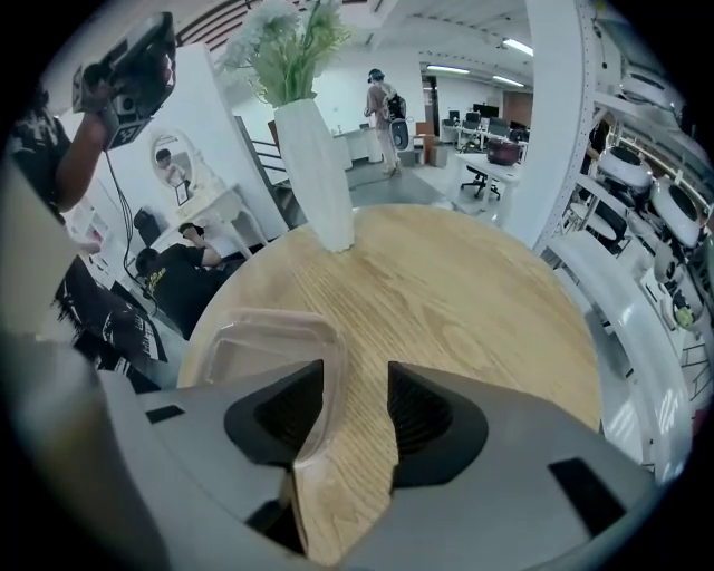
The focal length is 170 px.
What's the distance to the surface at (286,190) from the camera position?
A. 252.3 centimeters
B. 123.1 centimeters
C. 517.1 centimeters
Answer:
A
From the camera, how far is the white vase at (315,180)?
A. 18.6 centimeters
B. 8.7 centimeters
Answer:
A
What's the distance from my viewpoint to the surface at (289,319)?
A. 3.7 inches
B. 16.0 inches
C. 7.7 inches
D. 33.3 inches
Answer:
C
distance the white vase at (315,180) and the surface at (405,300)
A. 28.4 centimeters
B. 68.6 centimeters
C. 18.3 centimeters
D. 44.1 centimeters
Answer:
C
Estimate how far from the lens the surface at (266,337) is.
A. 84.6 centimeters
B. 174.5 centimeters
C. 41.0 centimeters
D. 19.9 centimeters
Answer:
D
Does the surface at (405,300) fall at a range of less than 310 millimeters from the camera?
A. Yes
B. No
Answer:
A
